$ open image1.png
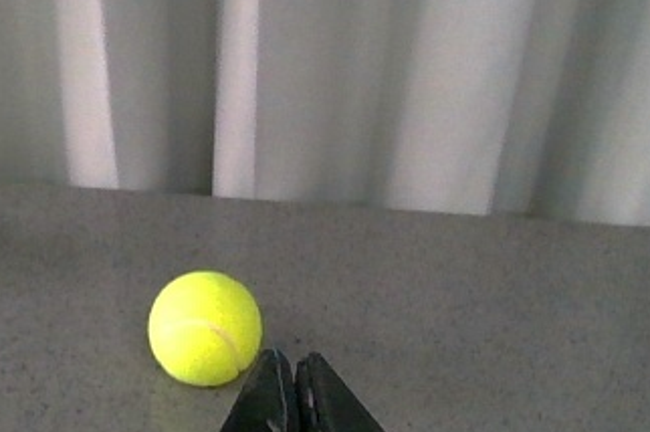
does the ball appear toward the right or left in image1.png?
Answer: left
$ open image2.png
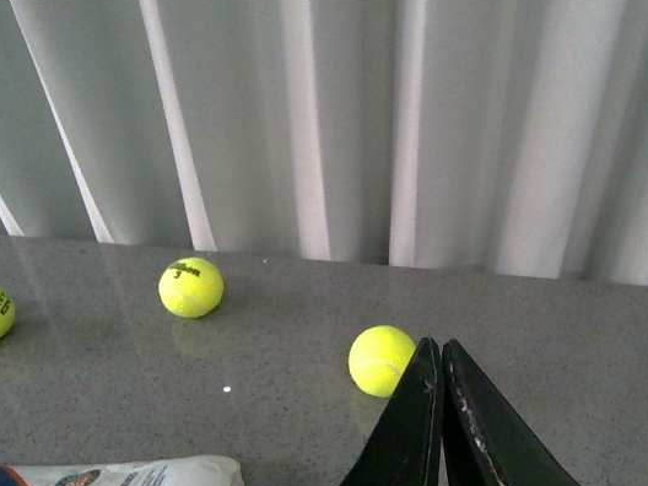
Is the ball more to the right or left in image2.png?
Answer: left
